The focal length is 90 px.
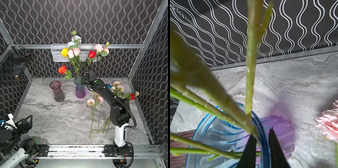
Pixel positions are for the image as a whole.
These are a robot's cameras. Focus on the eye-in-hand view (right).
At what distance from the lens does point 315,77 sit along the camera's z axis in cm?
28.1

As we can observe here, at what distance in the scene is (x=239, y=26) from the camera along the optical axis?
32.6 centimetres

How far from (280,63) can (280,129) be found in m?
0.228

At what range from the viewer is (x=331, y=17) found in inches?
9.07

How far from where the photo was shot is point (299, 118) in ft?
0.862

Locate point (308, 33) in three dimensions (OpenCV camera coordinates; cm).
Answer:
(17.4, -15.2, 28.1)

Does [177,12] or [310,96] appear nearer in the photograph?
[310,96]

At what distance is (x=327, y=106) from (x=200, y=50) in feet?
1.841

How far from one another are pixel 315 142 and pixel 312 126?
3.5 cm

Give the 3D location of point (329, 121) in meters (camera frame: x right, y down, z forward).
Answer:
(0.166, 0.077, 0.191)

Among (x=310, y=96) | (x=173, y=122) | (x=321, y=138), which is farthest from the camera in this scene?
(x=173, y=122)

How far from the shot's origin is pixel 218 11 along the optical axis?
301 millimetres

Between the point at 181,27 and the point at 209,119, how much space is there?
414mm

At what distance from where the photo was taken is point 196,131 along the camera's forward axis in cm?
13.0

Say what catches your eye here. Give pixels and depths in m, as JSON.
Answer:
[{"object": "green stem", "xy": [251, 125], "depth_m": 0.093}]

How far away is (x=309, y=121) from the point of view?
0.248 meters

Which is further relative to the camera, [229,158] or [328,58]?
[328,58]

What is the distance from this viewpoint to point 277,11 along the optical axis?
0.249 meters
